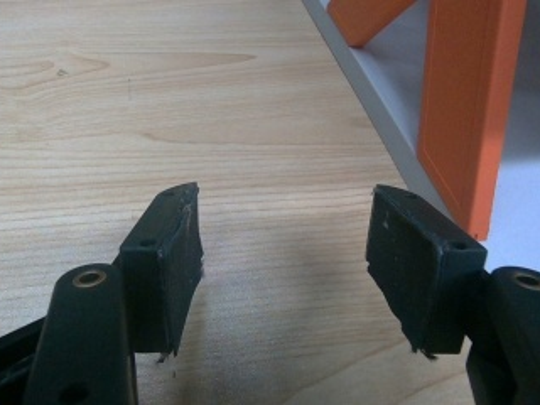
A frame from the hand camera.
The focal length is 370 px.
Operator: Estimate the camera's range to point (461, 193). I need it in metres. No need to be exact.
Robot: 0.12 m
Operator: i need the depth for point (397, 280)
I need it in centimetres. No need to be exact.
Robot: 9 cm
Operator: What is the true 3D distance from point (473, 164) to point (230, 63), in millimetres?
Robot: 121 mm
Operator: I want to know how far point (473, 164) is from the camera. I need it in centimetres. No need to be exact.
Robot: 11 cm
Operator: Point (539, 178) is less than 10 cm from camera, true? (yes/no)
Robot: no
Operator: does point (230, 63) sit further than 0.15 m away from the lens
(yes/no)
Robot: yes
